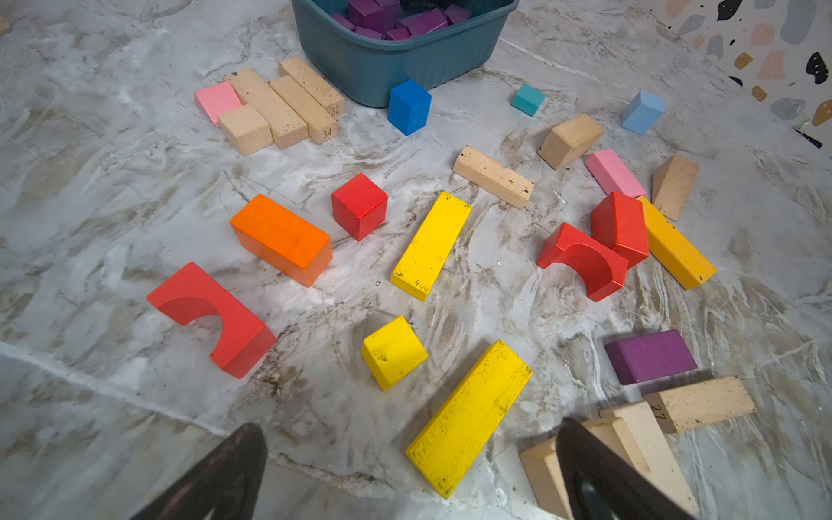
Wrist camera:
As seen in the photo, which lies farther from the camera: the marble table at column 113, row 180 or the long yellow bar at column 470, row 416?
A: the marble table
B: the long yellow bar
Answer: A
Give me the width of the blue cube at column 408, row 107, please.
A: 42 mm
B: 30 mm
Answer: A
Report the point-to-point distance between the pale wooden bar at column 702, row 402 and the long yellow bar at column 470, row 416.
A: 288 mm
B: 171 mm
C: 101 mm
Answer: B
